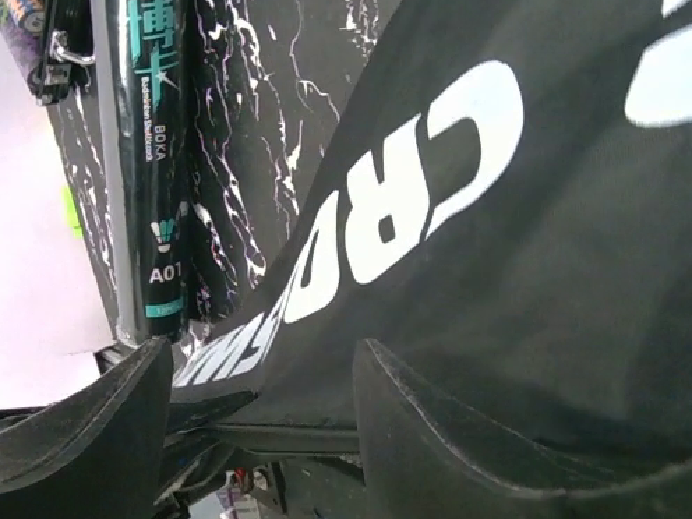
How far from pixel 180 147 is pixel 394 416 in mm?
391

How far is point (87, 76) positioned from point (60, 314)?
352mm

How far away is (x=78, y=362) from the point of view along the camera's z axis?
31.69 inches

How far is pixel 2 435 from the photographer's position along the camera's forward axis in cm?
8.0

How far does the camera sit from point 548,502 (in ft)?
0.160

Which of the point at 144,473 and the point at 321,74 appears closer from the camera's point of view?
the point at 144,473

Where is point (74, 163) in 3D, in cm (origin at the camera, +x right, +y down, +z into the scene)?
(-32.4, -11.4, 68.6)

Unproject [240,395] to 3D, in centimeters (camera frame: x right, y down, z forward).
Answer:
(-4.8, 6.1, 26.6)

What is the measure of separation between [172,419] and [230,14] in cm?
27.3

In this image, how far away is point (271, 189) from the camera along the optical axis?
1.379 feet

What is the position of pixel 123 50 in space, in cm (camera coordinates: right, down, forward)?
(-15.2, -14.2, 39.7)

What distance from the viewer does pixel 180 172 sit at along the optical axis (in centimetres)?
46.6

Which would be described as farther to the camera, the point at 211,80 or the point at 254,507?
the point at 254,507

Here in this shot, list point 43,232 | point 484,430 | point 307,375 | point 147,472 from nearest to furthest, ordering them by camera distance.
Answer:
point 484,430 < point 147,472 < point 307,375 < point 43,232

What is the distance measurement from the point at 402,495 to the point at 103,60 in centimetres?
40.3

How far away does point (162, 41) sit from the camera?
40.0 cm

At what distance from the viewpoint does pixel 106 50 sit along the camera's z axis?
0.404 m

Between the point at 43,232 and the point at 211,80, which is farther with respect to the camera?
the point at 43,232

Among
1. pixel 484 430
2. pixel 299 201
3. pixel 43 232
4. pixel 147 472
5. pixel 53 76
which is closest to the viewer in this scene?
pixel 484 430

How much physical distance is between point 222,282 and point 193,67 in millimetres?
177

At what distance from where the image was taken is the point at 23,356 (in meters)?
0.749

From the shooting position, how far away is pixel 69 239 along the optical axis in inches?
30.84
